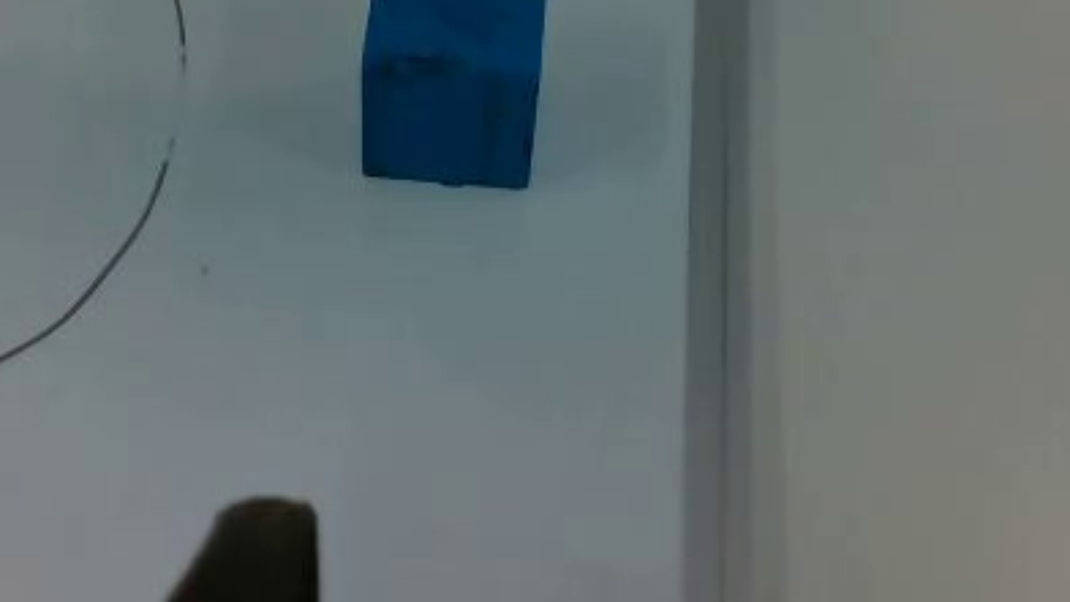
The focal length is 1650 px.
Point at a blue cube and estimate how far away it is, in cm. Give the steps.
Location: (458, 12)
Edge pixels: (363, 57), (539, 70)
Size in pixels = sqrt((539 - 363)^2 + (70 - 57)^2) = 176 px
Actual size: about 4.8 cm
Distance = focal length * actual size / size in pixels = 1650 * 4.8 / 176 = 45.0 cm
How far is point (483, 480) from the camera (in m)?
0.418
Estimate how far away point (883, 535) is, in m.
0.410
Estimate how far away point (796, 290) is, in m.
0.458
